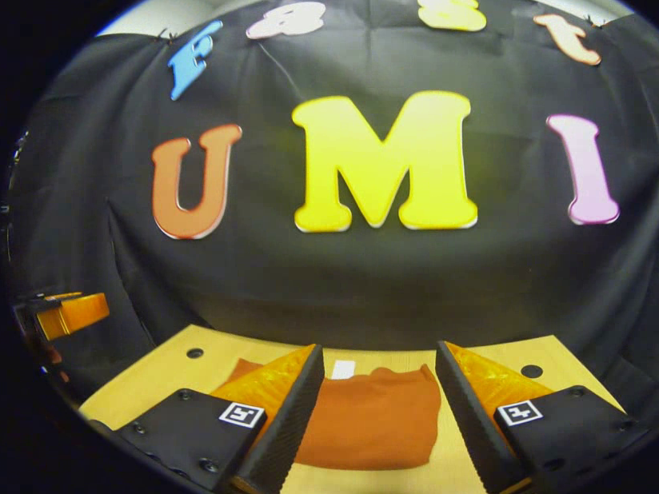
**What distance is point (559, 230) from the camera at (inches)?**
~15 in

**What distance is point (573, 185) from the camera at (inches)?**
~14 in

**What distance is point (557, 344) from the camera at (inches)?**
~17 in

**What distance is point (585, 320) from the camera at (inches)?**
~16 in

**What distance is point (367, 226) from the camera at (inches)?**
~19 in

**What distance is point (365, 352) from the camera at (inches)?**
~23 in

